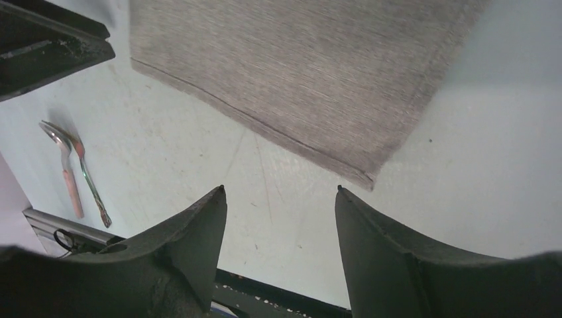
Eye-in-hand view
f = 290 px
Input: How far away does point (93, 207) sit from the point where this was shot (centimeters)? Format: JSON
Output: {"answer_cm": 49.2}
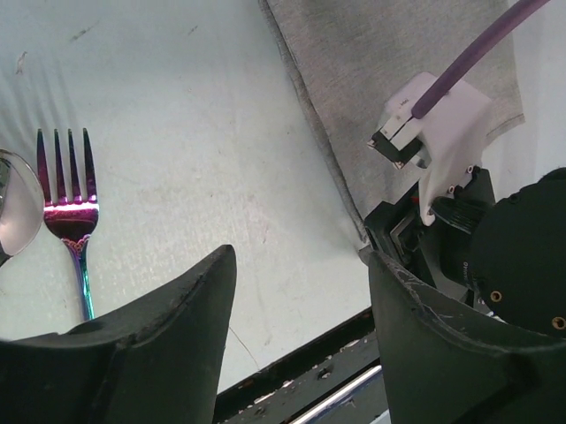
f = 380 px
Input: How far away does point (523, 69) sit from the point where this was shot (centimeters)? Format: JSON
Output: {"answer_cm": 42.9}
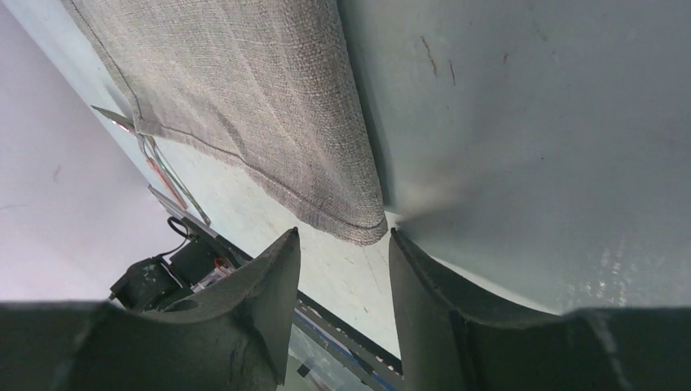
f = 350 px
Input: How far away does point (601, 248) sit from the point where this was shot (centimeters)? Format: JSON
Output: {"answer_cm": 8.3}
